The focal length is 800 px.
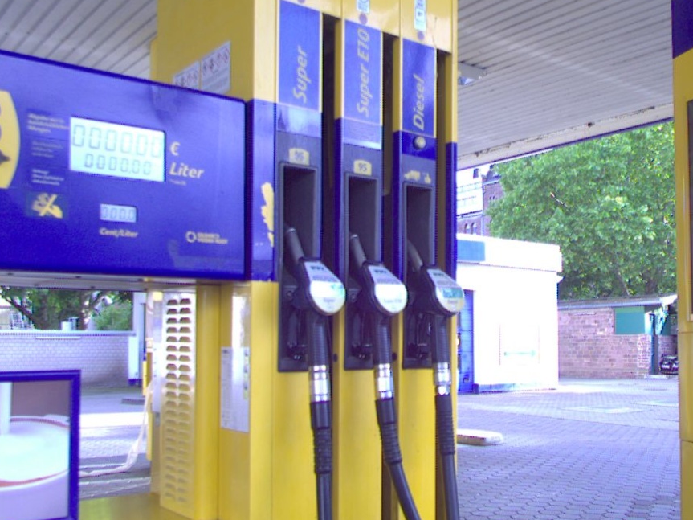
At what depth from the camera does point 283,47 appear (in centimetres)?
207

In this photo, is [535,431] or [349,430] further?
[535,431]

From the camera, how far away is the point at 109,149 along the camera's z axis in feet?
4.24

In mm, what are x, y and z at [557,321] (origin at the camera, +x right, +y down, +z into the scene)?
(6828, 1908, 25203)

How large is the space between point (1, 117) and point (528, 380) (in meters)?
24.0

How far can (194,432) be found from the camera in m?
8.67

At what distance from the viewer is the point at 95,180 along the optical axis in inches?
50.4

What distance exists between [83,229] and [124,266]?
0.24m

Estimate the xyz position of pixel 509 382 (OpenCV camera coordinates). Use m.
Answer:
(4.97, 3.58, 23.75)

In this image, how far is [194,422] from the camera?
8.70 m

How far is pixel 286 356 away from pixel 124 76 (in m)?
19.9

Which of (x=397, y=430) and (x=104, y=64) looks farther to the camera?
(x=397, y=430)

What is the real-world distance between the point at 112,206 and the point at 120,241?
0.17 meters

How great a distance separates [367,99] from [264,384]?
20448 mm

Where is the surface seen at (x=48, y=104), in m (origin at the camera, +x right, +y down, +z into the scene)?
(-0.44, -0.22, 1.25)

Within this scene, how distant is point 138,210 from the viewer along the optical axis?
132 centimetres

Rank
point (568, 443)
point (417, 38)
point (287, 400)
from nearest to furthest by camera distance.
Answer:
point (417, 38) → point (568, 443) → point (287, 400)

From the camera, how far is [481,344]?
2324 cm

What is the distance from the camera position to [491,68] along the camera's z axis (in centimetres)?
184

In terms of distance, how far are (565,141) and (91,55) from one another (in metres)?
12.4

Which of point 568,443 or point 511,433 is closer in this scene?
point 568,443

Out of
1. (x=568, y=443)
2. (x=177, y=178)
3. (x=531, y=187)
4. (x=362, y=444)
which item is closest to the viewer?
(x=177, y=178)

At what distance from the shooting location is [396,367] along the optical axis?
10845mm
